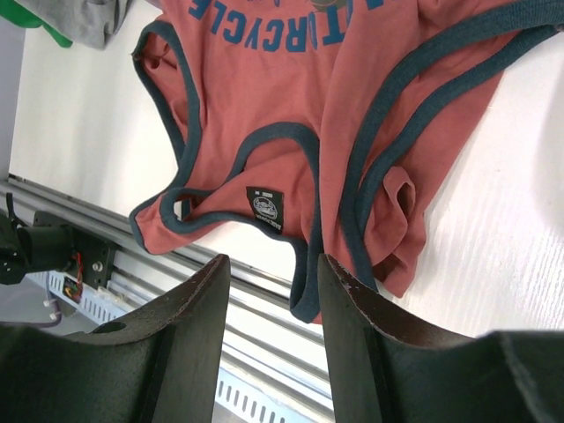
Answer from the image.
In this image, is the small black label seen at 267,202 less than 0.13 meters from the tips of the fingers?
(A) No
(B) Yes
(A)
